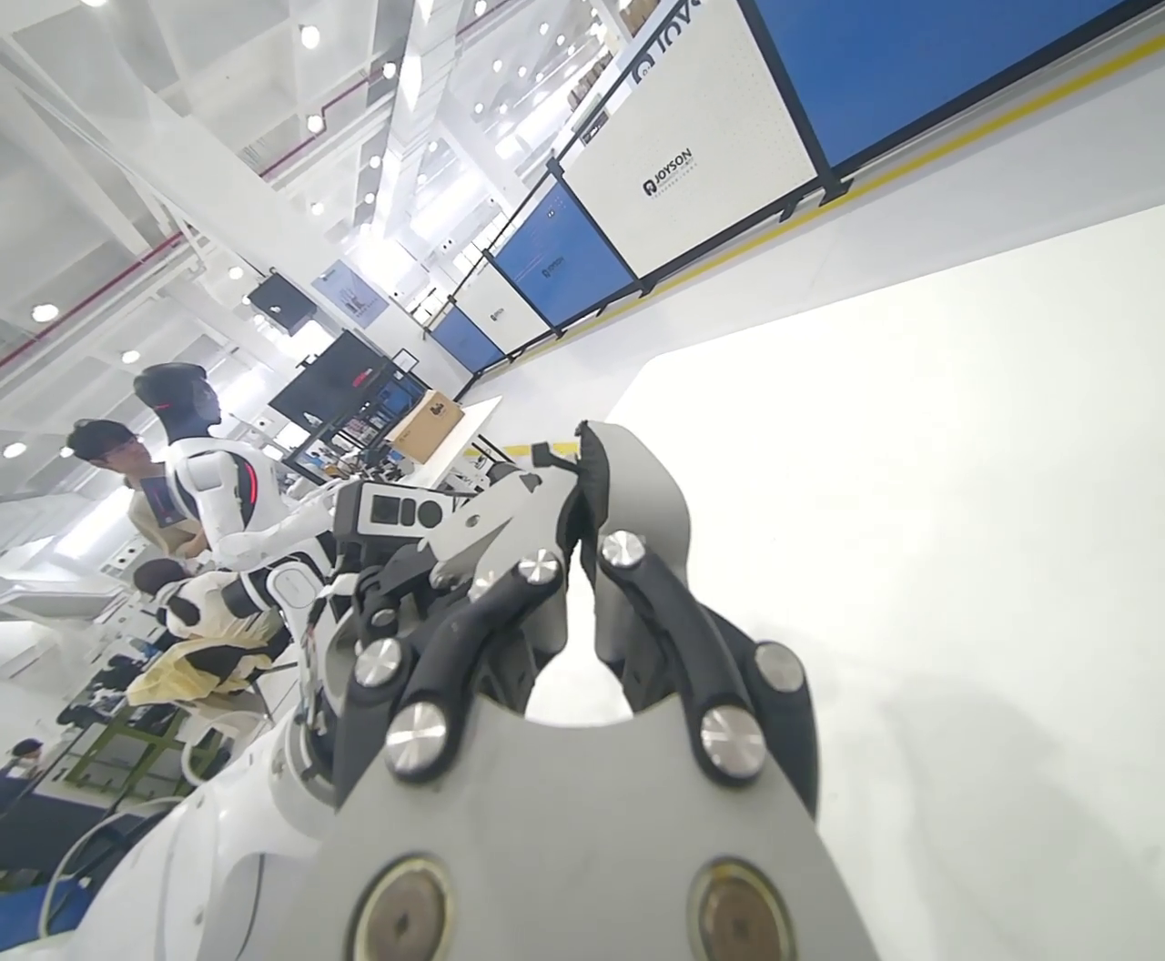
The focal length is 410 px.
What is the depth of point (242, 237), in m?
3.117
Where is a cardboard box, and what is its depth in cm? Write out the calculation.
Position in the image: (426, 425)
Edges: (403, 453), (447, 397)
Size in the image = sqrt((447 - 403)**2 + (453 - 397)**2) = 71 px
True size ~ 31.1 cm
Distance from the camera = focal length * true size / size in the image = 410 * 31.1 / 71 = 179.6 cm
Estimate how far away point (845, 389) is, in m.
0.375
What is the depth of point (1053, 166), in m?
1.269
